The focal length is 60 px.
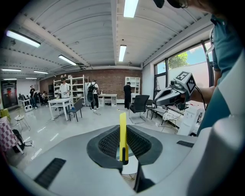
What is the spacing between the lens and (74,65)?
10.059 feet

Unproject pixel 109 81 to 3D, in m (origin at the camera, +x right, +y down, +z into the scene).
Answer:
(-0.932, -1.118, 4.166)

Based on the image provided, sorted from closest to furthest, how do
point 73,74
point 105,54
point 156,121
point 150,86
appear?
point 156,121 < point 105,54 < point 150,86 < point 73,74

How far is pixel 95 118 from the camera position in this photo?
7.305 feet

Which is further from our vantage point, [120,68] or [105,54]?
[120,68]

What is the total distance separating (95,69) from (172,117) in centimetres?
488.4

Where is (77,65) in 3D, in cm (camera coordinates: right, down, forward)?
(-309.5, -217.8, 317.4)

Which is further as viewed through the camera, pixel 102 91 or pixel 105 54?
pixel 102 91

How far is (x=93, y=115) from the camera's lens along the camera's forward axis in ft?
8.009

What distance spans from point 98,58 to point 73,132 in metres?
3.869

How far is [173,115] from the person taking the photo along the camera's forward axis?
1.371 m

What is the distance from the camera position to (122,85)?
4.314m

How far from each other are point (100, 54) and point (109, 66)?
1.008 m

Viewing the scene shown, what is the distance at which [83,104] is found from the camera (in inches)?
140.78

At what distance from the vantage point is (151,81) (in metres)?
3.251

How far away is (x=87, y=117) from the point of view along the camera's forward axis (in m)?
2.216

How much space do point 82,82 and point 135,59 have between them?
4.223 meters

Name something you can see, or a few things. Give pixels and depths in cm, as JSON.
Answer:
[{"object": "yellow knife", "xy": [122, 137], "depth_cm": 8.7}]
